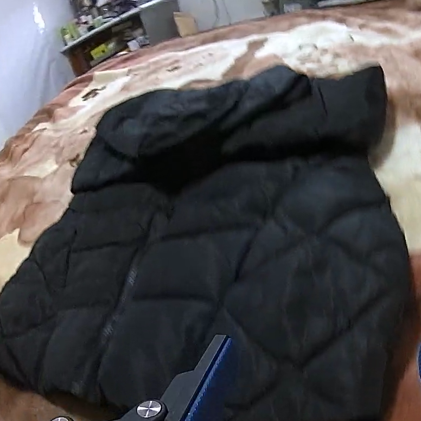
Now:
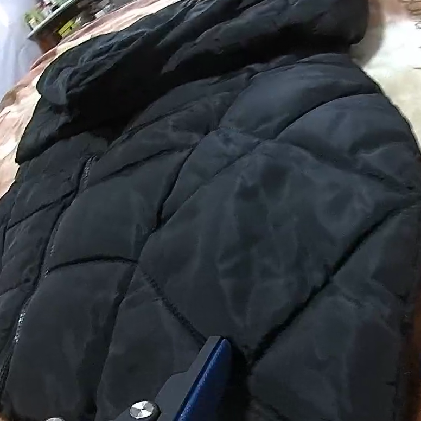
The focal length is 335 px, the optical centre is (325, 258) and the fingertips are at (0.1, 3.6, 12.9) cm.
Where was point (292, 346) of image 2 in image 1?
[329, 356]
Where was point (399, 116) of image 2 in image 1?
[398, 228]
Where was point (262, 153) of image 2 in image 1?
[311, 246]
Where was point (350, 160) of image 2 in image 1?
[366, 261]
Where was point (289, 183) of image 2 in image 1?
[330, 270]
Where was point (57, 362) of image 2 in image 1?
[152, 367]
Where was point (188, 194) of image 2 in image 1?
[258, 264]
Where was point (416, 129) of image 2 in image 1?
[408, 234]
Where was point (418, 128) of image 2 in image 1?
[409, 232]
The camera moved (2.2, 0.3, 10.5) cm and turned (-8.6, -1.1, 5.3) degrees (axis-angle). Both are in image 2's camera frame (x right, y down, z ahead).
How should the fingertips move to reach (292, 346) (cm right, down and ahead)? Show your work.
In image 1: (329, 356)
Lens distortion: small
With the camera's turn undone = (329, 356) rotated by (8.6, 1.1, -5.3) degrees = (342, 302)
Shift in x = 342 - 292 = 50 px
Pixels from centre = 342 - 325 = 17 px
Depth = (focal length × move right - pixels from centre × move ahead) / shift = (335 × 2.2 - 17 × 10.5) / 50 = (737 - 178.5) / 50 = 558.5 / 50 = 11.2 cm
Right of the camera = (x - centre x) × depth / focal length = (292 - 325) × 11.2 / 335 = -1.1 cm
Down from the camera = (y - centre y) × depth / focal length = (346 - 258) × 11.2 / 335 = 2.9 cm
From the fingertips = (right, down, depth) - fingertips = (-1.1, 2.9, 11.2) - (0.1, 3.6, 12.9) = (-1.2, -0.7, -1.7) cm
Would closing now pinch that exact spot? maybe
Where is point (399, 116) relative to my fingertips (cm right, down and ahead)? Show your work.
In image 1: (398, 228)
Lens distortion: too large to triangulate
Depth ≈ 16.8 cm
Right of the camera ≈ 4.0 cm
Down from the camera ≈ -7.7 cm
From the fingertips = (right, down, depth) - fingertips = (4.0, -7.7, 16.8) - (0.1, 3.6, 12.9) = (3.9, -11.3, 3.9) cm
Would closing now pinch that exact spot? no
